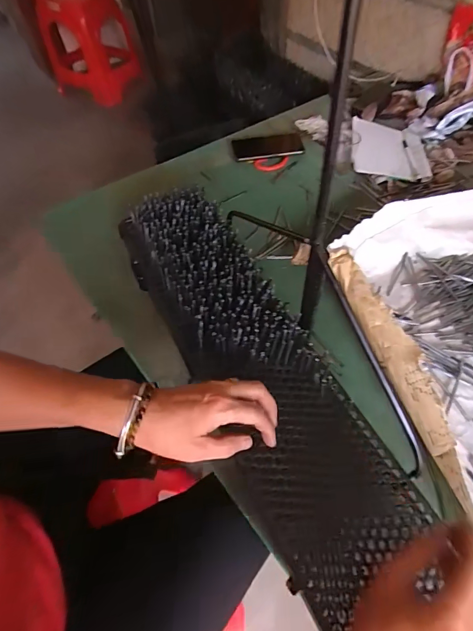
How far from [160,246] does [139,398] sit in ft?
0.78

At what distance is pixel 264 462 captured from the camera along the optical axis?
388 mm

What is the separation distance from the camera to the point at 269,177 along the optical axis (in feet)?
2.50

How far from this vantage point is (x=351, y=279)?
0.55 m

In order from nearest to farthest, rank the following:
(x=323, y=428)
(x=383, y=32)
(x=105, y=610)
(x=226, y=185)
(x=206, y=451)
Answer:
(x=206, y=451) < (x=323, y=428) < (x=105, y=610) < (x=226, y=185) < (x=383, y=32)

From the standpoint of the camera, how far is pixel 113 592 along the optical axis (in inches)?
18.19

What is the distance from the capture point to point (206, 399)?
13.39 inches

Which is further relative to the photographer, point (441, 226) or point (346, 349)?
point (441, 226)

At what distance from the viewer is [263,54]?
1.16m

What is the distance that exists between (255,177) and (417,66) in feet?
2.42

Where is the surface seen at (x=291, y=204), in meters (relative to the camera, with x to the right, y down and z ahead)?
(0.124, -0.243, 0.744)

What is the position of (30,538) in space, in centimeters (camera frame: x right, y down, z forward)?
(-18.8, 20.6, 40.0)

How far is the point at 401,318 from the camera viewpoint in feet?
1.81

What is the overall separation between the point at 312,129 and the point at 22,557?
0.91 meters

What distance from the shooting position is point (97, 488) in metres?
0.55

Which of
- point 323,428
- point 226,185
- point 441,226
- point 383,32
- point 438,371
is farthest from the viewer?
point 383,32

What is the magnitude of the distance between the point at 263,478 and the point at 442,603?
0.585 ft

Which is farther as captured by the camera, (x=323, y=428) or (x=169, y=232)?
(x=169, y=232)

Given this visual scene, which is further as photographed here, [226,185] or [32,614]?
[226,185]

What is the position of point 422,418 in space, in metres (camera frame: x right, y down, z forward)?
(0.234, 0.125, 0.432)

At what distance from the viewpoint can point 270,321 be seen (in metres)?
0.42

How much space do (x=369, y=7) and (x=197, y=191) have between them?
34.59 inches

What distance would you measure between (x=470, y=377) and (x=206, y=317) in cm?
39.0
